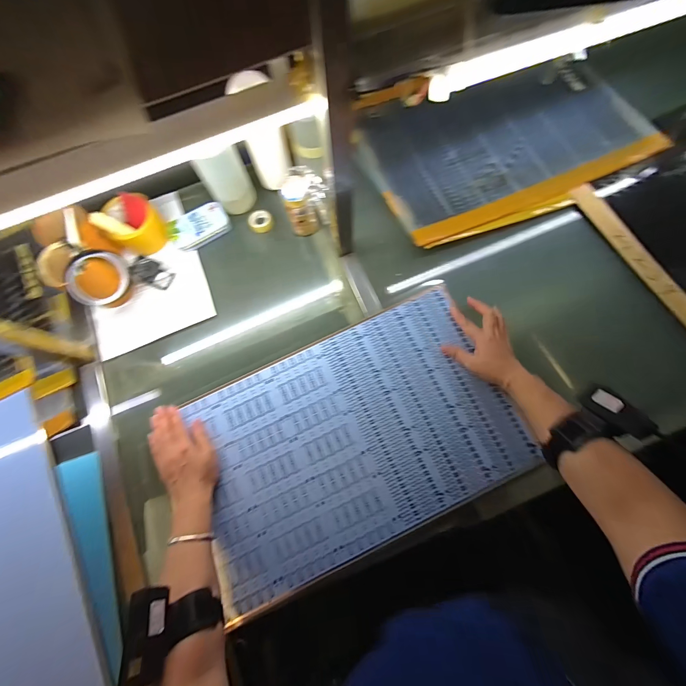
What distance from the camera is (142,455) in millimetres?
506

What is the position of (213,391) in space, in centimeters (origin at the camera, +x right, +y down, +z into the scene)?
(-22.9, 8.6, 52.0)

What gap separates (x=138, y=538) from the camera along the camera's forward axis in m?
0.47

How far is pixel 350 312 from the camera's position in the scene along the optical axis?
1.786ft

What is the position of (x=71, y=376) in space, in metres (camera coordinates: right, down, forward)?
(-0.490, 0.061, 0.530)

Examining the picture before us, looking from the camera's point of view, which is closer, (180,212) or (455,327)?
(455,327)

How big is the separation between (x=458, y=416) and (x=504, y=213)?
41.0 centimetres

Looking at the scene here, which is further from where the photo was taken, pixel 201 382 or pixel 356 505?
pixel 201 382

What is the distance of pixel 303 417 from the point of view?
0.49m

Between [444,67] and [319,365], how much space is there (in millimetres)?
411

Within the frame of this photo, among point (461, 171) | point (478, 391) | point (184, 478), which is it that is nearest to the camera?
point (184, 478)

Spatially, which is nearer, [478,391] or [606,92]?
[478,391]

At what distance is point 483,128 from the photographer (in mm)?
622

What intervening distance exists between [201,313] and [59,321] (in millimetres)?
264

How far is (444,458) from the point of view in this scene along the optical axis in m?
0.47

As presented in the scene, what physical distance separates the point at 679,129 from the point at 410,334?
830mm

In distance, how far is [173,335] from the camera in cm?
55.6

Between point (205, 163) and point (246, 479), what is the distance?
525 millimetres

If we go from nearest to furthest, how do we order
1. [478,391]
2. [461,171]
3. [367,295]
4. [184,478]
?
[184,478] → [478,391] → [367,295] → [461,171]

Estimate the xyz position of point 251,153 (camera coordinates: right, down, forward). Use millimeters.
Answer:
(-165, -344, 532)

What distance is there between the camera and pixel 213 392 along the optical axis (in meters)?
0.52

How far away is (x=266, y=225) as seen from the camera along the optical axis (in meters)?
0.58

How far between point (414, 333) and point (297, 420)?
0.822 feet
